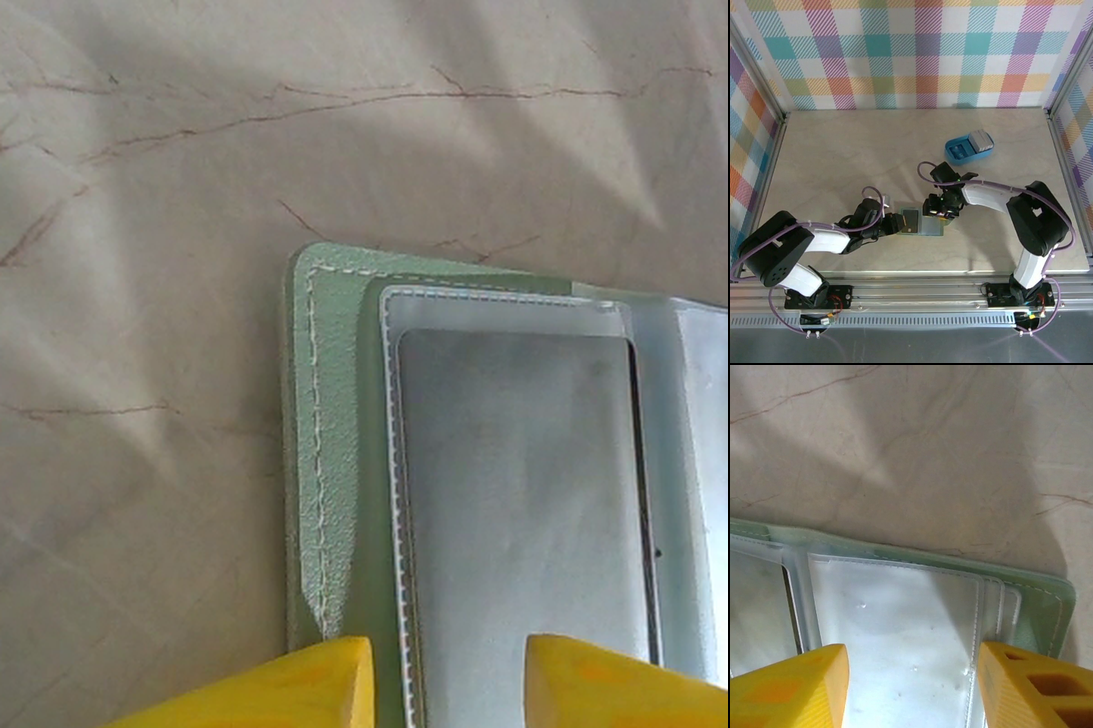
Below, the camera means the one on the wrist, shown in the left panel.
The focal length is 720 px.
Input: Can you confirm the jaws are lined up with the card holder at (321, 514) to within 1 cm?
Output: No
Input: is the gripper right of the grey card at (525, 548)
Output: No
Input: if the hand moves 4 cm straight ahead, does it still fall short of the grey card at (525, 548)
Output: No
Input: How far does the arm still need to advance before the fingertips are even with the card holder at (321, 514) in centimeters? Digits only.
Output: 1.0
